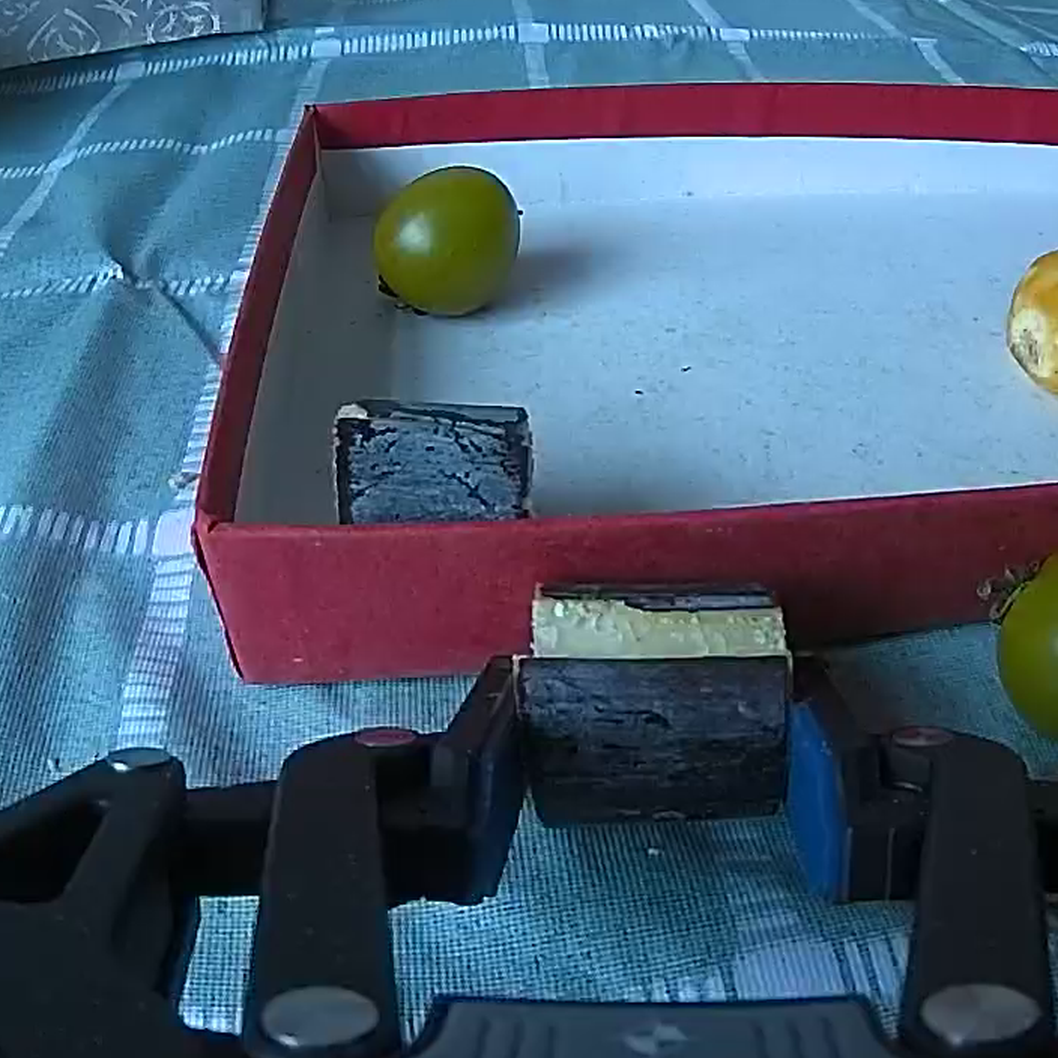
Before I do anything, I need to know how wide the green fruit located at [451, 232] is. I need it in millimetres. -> 34 mm
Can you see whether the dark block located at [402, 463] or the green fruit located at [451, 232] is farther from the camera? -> the green fruit
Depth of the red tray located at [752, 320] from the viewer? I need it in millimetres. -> 272 mm
